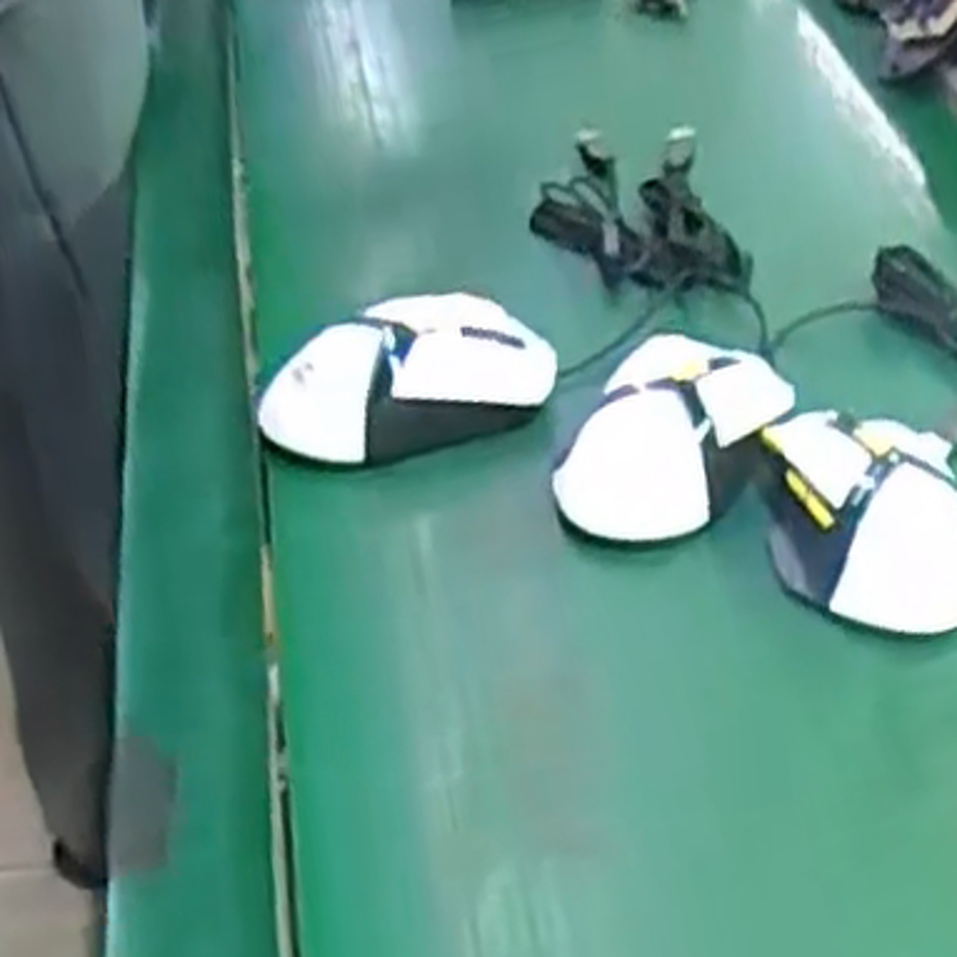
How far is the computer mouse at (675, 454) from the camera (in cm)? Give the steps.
Edge pixels: (736, 347), (593, 543)
True size ≈ 9.8 cm
Apparent size = √((736 - 593)² + (543 - 347)²) = 243 px
Focal length ≈ 1640 px
Depth = focal length × true size / apparent size = 1640 × 9.8 / 243 = 66.1 cm
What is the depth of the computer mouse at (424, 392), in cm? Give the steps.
Edge pixels: (255, 423), (551, 345)
True size ≈ 12.8 cm
Apparent size = √((551 - 255)² + (423 - 345)²) = 306 px
Depth = focal length × true size / apparent size = 1640 × 12.8 / 306 = 68.6 cm
